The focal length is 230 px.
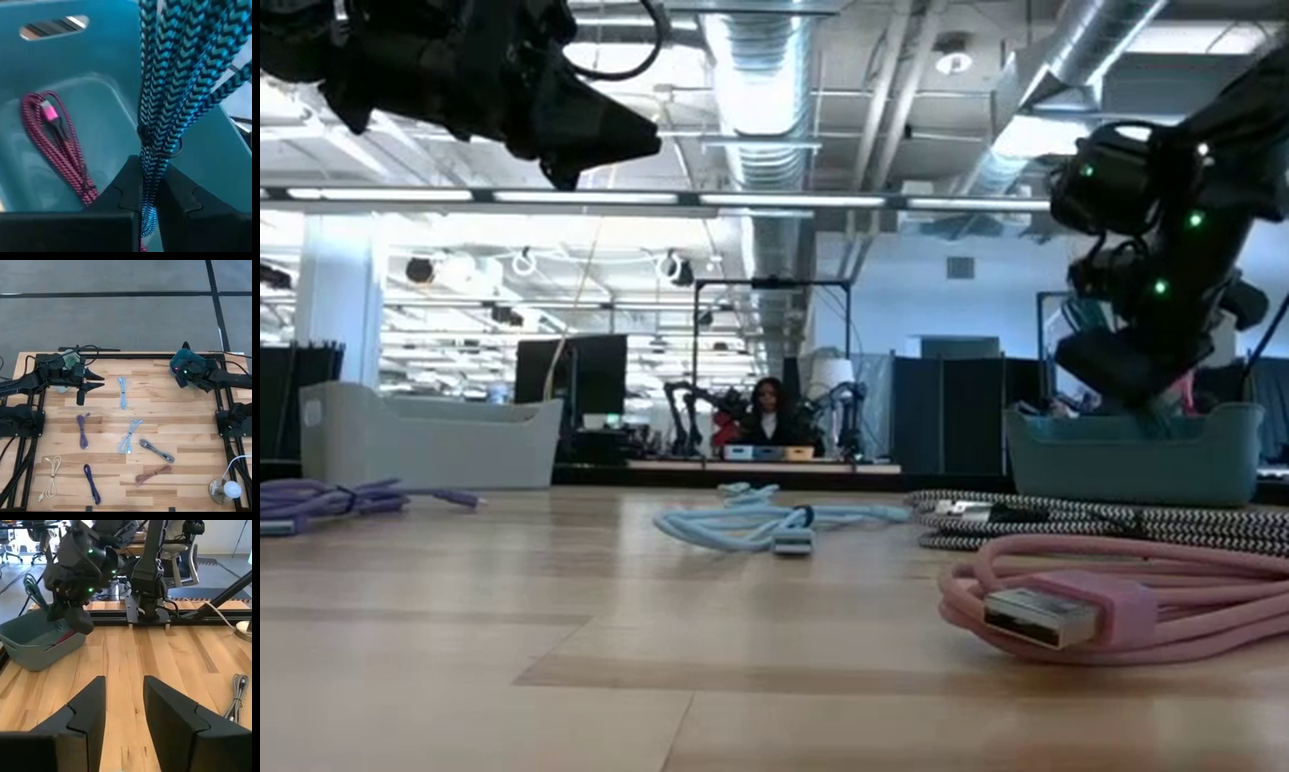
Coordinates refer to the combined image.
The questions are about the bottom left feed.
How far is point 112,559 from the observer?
16.73 inches

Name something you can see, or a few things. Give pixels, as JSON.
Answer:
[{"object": "bin", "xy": [37, 642]}]

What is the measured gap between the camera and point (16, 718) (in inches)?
15.32

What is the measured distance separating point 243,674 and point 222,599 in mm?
259

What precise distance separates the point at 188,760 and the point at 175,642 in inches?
22.44

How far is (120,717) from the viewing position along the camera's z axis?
403 mm

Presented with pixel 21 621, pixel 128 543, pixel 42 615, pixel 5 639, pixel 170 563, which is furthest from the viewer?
pixel 170 563

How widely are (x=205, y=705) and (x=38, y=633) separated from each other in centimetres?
44.6

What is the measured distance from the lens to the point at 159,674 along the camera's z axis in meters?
0.509

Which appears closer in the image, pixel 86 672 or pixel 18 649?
pixel 18 649

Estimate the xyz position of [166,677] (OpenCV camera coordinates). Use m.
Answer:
(0.086, 0.068, 0.501)

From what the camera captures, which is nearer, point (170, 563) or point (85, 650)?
point (85, 650)

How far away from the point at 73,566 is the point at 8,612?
2643mm

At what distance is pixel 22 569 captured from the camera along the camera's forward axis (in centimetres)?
404.9

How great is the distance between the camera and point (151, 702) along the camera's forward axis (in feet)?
0.303

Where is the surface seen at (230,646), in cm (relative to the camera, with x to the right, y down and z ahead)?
(26.9, 0.1, 61.2)

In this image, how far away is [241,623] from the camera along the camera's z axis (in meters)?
0.681

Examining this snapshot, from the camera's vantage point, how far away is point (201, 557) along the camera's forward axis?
14.584 feet
